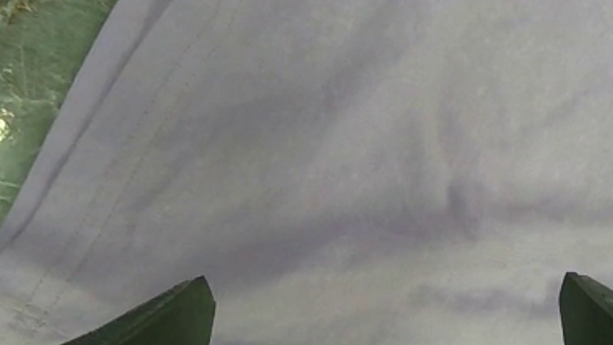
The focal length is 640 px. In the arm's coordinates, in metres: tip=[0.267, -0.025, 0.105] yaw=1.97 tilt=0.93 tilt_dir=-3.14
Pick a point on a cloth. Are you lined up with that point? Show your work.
Cloth: pixel (416, 73)
Where the gripper would land, going straight down: (268, 254)
Error right in the image ≈ 0.060 m
Error up in the image ≈ 0.070 m
Image right, in the arm's axes = (cos(yaw), sin(yaw)) = (cos(1.97), sin(1.97)) = (-0.389, 0.921)
Image up, in the arm's axes = (-sin(yaw), cos(yaw)) = (-0.921, -0.389)
Move = error right × image right + error up × image up = 0.060 × (-0.389, 0.921) + 0.070 × (-0.921, -0.389) = (-0.088, 0.028) m
New position = tip + move = (0.267, -0.025) + (-0.088, 0.028) = (0.179, 0.003) m
Distance to move = √((-0.088)² + 0.028²) = 0.092 m
Lined up (within 0.02 m)? 0.092 ≥ 0.02, so no
